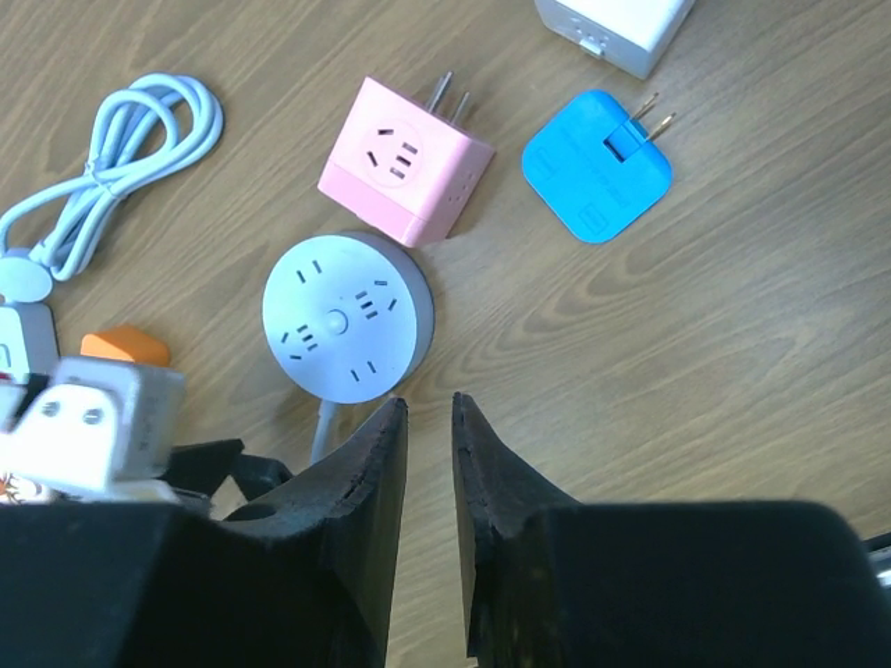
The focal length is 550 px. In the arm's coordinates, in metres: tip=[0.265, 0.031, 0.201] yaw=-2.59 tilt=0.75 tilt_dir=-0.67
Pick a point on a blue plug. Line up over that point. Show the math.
Blue plug: at (592, 163)
Where the gripper would land: (535, 318)
Offset right in the picture: about 0.030 m
Offset up in the picture: about 0.081 m
Picture right, in the arm's axes = (cos(yaw), sin(yaw)) = (cos(-2.59), sin(-2.59)) = (-0.852, -0.524)
Picture up, in the arm's axes = (-sin(yaw), cos(yaw)) = (0.524, -0.852)
Move = offset right * picture right + offset up * picture up = 0.030 * (-0.852, -0.524) + 0.081 * (0.524, -0.852) = (0.017, -0.085) m
New position = tip + move = (0.265, 0.031) + (0.017, -0.085) = (0.282, -0.054) m
Length of the move = sqrt(0.017^2 + (-0.085)^2) = 0.087 m
Lined up to begin with (within 0.02 m)? 0.087 >= 0.02, so no
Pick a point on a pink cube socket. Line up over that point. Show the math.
Pink cube socket: at (404, 167)
Where the gripper would land: (535, 318)
Offset right in the picture: about -0.051 m
Offset up in the picture: about 0.079 m
Picture right, in the arm's axes = (cos(yaw), sin(yaw)) = (cos(-2.59), sin(-2.59)) = (-0.852, -0.524)
Picture up, in the arm's axes = (-sin(yaw), cos(yaw)) = (0.524, -0.852)
Move = offset right * picture right + offset up * picture up = -0.051 * (-0.852, -0.524) + 0.079 * (0.524, -0.852) = (0.085, -0.041) m
New position = tip + move = (0.265, 0.031) + (0.085, -0.041) = (0.350, -0.010) m
Length of the move = sqrt(0.085^2 + (-0.041)^2) = 0.094 m
Lined up to begin with (within 0.02 m)? 0.094 >= 0.02, so no
